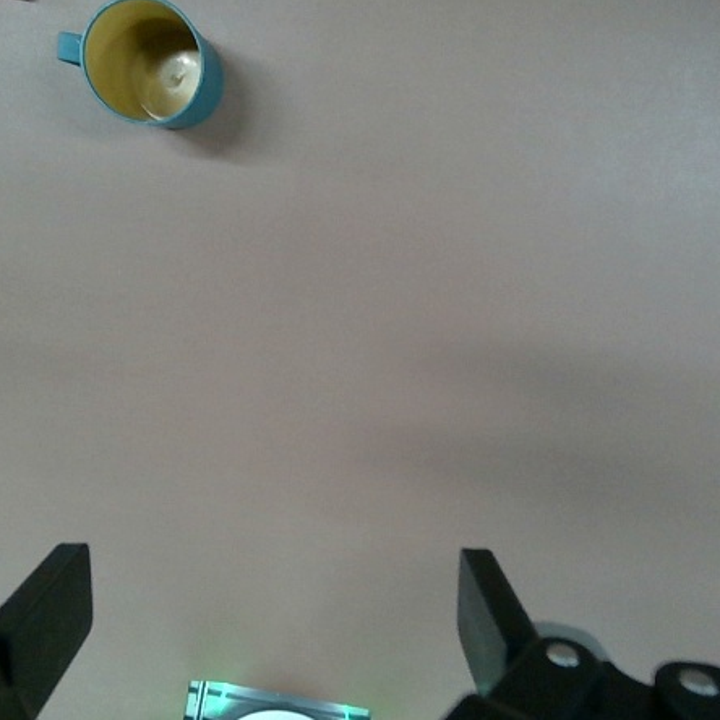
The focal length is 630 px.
1. For alignment with the handle, how should the TCP move across and up or down in its own frame? No need to be exact. Reply in plain English.
16 cm left and 23 cm up to line up with the handle.
2. How far forward along the gripper's pointing direction does the handle sit relative to the gripper's fingertips? No need to be exact. Tell me briefly.
Something like 29 cm.
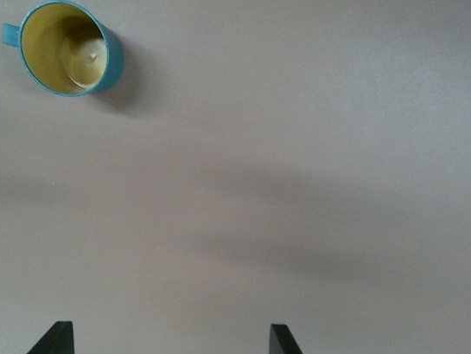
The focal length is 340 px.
3. For alignment with the cup, how should the TCP move across and up or down in its own frame? No need to be exact. Reply in plain English.
14 cm left and 22 cm up to line up with the cup.
4. How far forward along the gripper's pointing direction does the cup sit relative to the gripper's fingertips? No need to be exact. Tell me briefly.
Something like 26 cm.
